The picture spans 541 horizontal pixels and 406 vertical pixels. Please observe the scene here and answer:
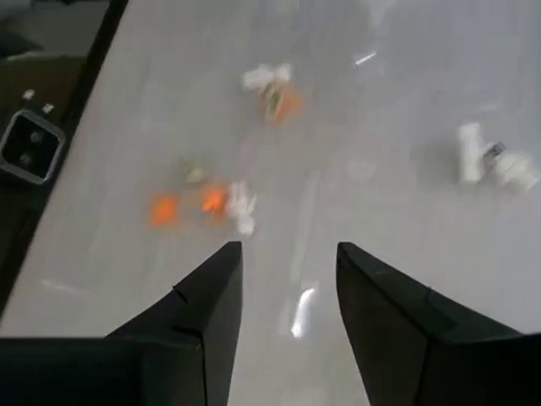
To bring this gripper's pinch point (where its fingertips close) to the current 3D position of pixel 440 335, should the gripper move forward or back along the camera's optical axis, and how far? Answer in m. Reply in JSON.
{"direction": "back", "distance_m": 0.049}

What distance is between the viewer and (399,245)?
21.8 cm

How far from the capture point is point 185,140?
274mm

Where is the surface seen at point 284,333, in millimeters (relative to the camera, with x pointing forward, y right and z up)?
(215, 8, -76)

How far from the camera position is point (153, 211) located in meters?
0.259

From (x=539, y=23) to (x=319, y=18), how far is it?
0.149 metres

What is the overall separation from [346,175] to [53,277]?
218mm

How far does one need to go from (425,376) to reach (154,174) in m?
0.240

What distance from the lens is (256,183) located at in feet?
0.820

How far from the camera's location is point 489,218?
0.212 meters

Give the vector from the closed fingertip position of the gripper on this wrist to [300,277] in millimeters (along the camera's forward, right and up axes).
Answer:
(114, 10, -27)

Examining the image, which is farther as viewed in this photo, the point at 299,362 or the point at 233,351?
the point at 299,362

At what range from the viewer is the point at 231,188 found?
241mm

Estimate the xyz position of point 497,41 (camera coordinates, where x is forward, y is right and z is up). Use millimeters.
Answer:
(248, 154, 109)

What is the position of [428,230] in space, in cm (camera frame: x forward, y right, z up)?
(21.7, 9.3, -1.6)

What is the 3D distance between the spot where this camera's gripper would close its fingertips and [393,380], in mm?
43

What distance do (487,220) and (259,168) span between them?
142 millimetres

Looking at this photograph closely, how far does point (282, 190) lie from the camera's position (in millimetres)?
245

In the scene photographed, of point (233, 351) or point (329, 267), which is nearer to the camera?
point (233, 351)

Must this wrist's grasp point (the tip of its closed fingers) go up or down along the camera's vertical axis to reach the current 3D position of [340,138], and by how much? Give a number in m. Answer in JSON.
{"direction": "up", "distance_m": 0.062}

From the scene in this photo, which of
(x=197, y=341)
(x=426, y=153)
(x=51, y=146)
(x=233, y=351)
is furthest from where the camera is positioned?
(x=51, y=146)

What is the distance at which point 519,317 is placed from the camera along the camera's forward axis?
0.193m

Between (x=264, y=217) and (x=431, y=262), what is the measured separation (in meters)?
0.103

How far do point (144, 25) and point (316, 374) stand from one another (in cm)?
31.4

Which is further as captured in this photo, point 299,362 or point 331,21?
point 331,21

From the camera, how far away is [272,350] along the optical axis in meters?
0.213

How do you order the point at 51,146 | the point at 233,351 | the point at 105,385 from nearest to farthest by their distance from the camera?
1. the point at 105,385
2. the point at 233,351
3. the point at 51,146
